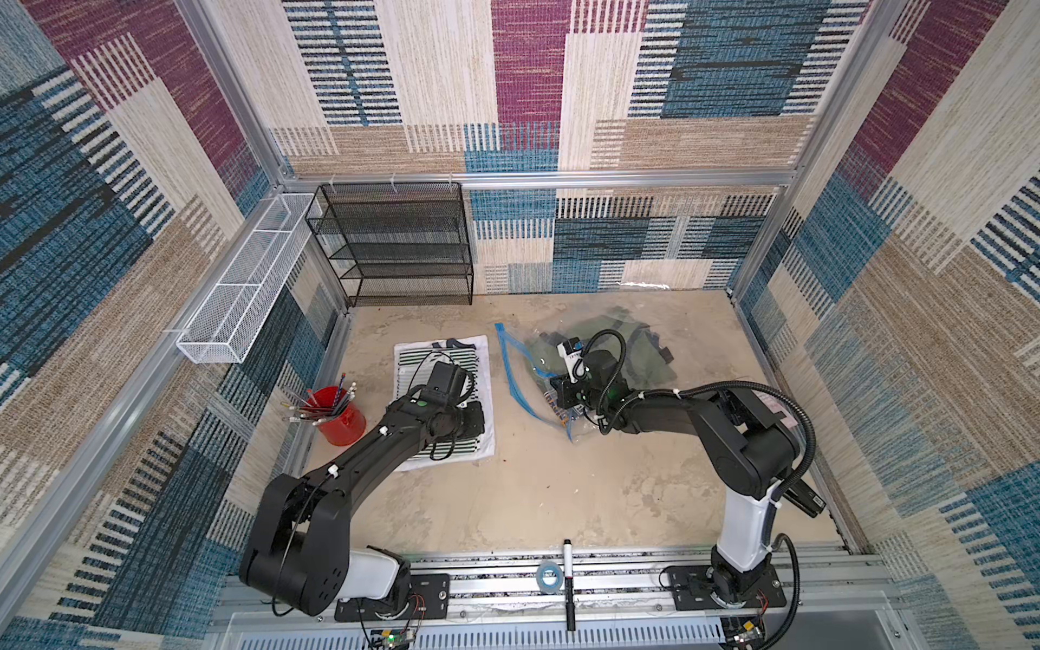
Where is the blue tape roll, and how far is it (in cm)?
(547, 589), 75.6 cm
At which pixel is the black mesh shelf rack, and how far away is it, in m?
(384, 244), 1.122 m
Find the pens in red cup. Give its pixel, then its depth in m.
(315, 413), 0.885 m
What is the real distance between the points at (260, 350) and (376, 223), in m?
0.415
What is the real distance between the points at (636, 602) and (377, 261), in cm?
101.9
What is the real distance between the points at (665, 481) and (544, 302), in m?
0.592
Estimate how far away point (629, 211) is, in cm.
106.3
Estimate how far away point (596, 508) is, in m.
0.852
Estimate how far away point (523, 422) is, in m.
0.967
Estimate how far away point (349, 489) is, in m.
0.462
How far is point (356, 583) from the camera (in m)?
0.544
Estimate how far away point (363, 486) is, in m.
0.484
